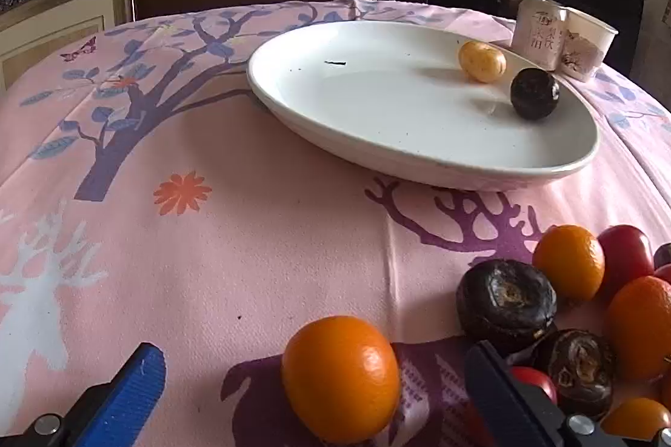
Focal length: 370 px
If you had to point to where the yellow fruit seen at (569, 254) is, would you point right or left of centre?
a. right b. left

a

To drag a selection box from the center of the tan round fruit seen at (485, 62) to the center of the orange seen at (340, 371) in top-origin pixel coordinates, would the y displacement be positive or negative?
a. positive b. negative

a

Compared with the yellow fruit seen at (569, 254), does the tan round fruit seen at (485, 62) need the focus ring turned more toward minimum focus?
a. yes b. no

b

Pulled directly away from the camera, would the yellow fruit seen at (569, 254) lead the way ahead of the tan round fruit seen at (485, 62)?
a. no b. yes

a

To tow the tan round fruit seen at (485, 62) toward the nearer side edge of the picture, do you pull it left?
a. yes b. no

b

